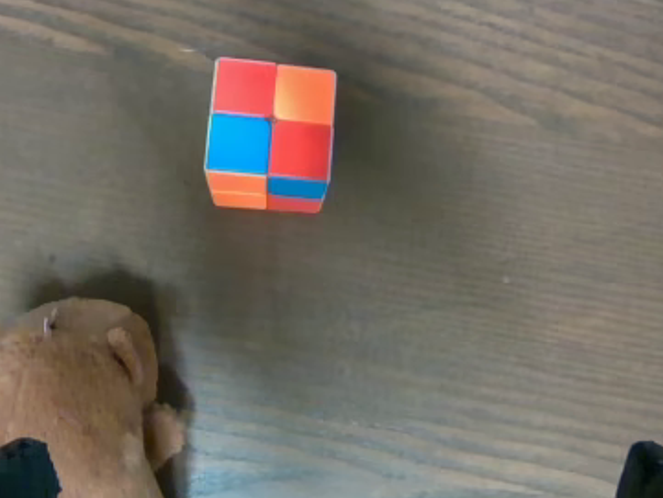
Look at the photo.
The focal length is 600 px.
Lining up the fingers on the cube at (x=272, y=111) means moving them 0.022 meters left and 0.021 meters up.
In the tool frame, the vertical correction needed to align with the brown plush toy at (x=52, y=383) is 0.045 meters down.
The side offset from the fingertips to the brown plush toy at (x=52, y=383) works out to 0.087 meters left.
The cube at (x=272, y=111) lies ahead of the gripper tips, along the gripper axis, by 0.171 meters.
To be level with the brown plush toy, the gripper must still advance 0.081 meters.
